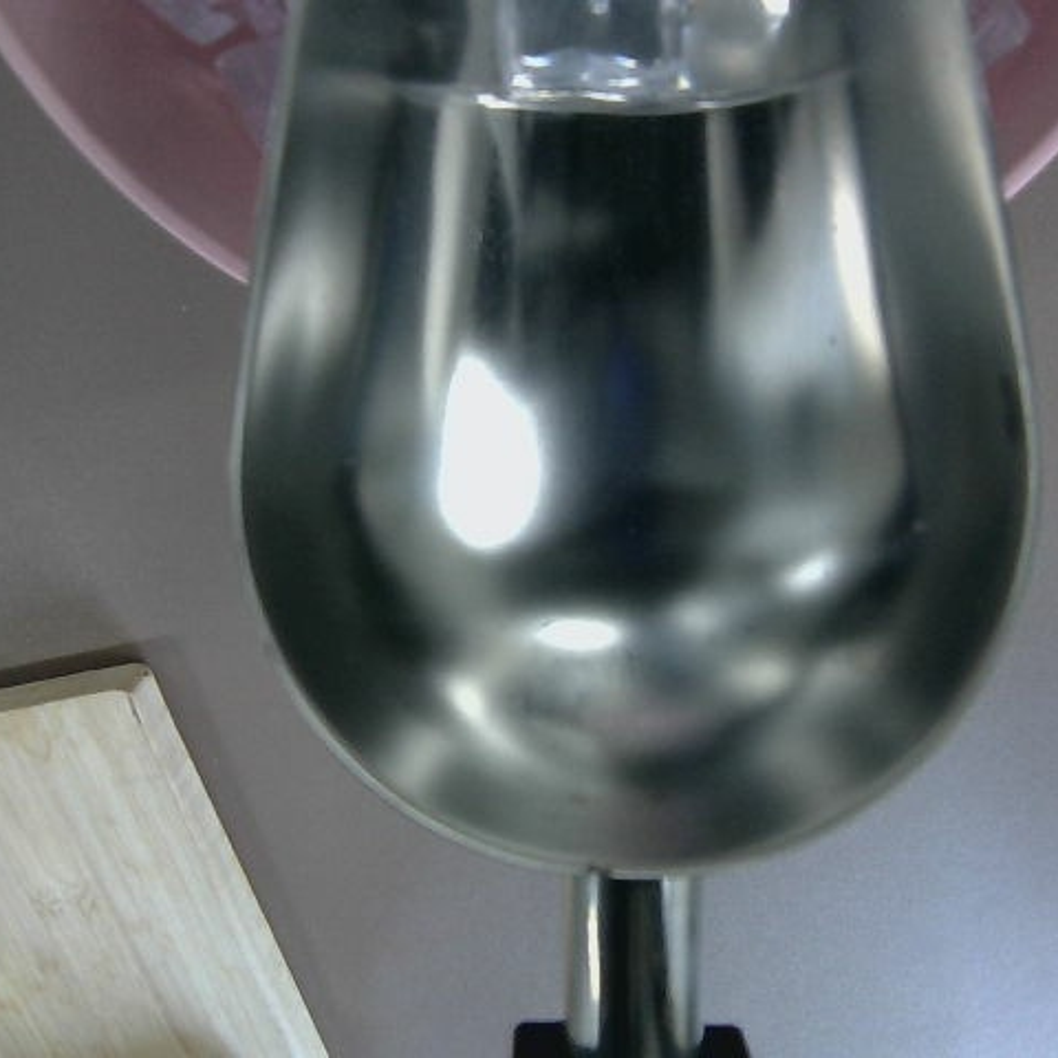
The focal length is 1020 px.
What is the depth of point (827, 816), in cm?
13.9
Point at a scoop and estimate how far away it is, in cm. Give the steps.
Position in the image: (497, 585)
Endpoints: (243, 529), (1023, 529)
Span in pixels = 1023 - 243 = 780 px
True span ≈ 11.3 cm
Distance = focal length * true span / span in pixels = 1020 * 11.3 / 780 = 14.8 cm
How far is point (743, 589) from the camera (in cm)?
15.0
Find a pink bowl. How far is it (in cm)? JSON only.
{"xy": [124, 87], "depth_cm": 17.8}
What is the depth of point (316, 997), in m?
0.36
